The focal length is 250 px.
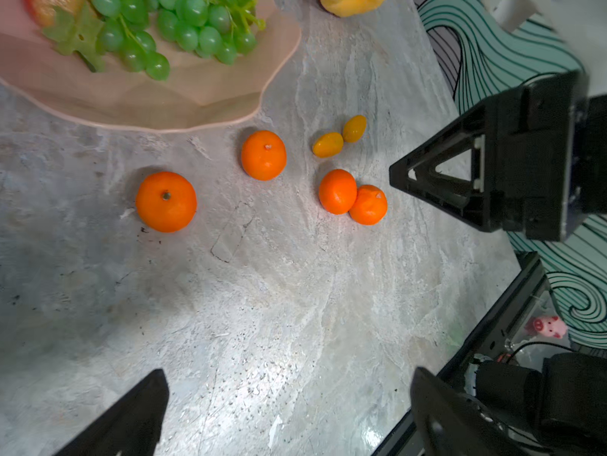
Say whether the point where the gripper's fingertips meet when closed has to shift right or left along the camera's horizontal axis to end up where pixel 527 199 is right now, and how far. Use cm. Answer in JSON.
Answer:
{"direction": "right", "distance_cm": 11.4}

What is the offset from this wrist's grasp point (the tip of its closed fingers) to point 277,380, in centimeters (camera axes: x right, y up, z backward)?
(-1.7, -7.2, -12.8)

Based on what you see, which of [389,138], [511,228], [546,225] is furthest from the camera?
[389,138]

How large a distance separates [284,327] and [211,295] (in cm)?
7.2

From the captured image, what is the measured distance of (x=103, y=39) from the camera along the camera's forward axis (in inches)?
7.11

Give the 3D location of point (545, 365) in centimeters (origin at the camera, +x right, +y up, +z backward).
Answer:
(25.7, -13.7, -28.3)

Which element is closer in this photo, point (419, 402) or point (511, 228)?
point (419, 402)

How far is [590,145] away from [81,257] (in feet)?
0.96

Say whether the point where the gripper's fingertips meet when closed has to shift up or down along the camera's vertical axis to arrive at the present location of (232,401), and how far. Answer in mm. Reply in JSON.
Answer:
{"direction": "down", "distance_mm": 77}

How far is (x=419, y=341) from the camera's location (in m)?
0.32

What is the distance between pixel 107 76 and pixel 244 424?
275mm

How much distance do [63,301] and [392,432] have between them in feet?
1.05

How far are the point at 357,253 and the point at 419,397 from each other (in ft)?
0.68

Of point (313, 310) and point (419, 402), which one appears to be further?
point (313, 310)

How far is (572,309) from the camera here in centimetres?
50.6

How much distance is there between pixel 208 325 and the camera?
202 mm

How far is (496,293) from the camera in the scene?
42.1 cm

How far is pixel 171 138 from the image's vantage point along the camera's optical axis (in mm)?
217

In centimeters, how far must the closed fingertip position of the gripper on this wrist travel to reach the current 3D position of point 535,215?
13.4

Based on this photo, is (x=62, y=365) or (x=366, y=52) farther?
(x=366, y=52)

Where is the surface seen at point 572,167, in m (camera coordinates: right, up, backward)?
(0.123, 0.026, -0.125)

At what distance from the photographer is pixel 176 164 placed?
0.21 meters

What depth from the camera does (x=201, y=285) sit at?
0.20 metres

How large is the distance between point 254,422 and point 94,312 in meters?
0.15

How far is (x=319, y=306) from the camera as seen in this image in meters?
0.26

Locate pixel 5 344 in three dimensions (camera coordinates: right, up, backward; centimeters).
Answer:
(-18.1, -6.6, -14.3)

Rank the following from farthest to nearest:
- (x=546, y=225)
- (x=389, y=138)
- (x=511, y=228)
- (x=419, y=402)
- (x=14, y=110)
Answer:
(x=389, y=138) → (x=14, y=110) → (x=511, y=228) → (x=546, y=225) → (x=419, y=402)
